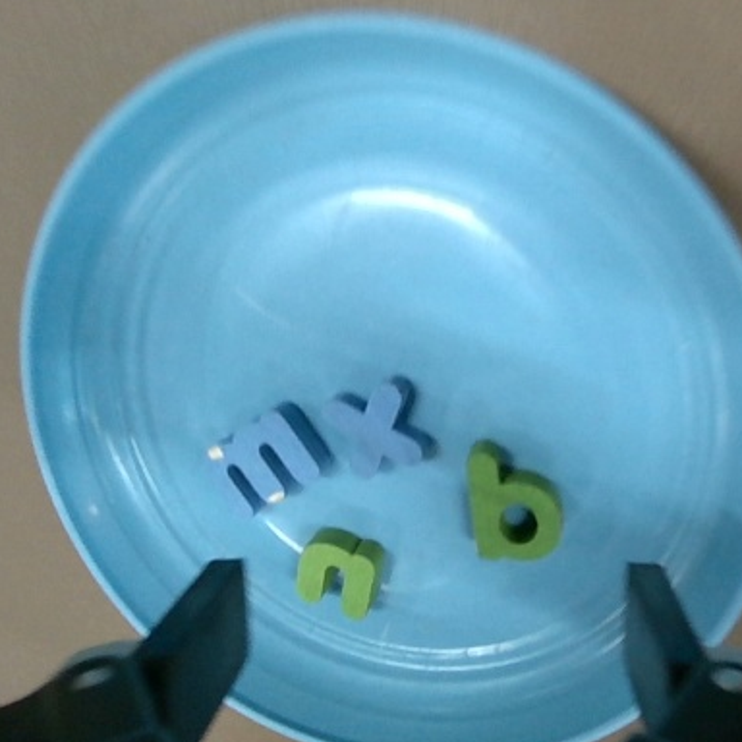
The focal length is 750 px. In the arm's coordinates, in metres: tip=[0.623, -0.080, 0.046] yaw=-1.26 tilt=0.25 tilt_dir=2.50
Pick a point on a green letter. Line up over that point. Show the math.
Green letter: pixel (516, 507)
Where the gripper would land: (472, 528)
Error right in the image ≈ 0.011 m
Error up in the image ≈ 0.005 m
Image right, in the arm's axes = (cos(yaw), sin(yaw)) = (cos(-1.26), sin(-1.26)) = (0.306, -0.952)
Image up, in the arm's axes = (-sin(yaw), cos(yaw)) = (0.952, 0.306)
Move = error right × image right + error up × image up = 0.011 × (0.306, -0.952) + 0.005 × (0.952, 0.306) = (0.008, -0.009) m
Target = tip + move = (0.623, -0.080) + (0.008, -0.009) = (0.631, -0.089) m
Length of the move = √(0.008² + (-0.009)²) = 0.012 m
Already lined up (within 0.02 m)? 0.012 < 0.02, so yes
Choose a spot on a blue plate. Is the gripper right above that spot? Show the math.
Blue plate: pixel (344, 201)
Where the gripper would land: (472, 528)
Error right in the image ≈ -0.033 m
Error up in the image ≈ 0.087 m
Image right, in the arm's axes = (cos(yaw), sin(yaw)) = (cos(-1.26), sin(-1.26)) = (0.306, -0.952)
Image up, in the arm's axes = (-sin(yaw), cos(yaw)) = (0.952, 0.306)
Move = error right × image right + error up × image up = -0.033 × (0.306, -0.952) + 0.087 × (0.952, 0.306) = (0.073, 0.058) m
Target = tip + move = (0.623, -0.080) + (0.073, 0.058) = (0.696, -0.022) m
Length of the move = √(0.073² + 0.058²) = 0.093 m
Lined up (within 0.02 m)? 0.093 ≥ 0.02, so no
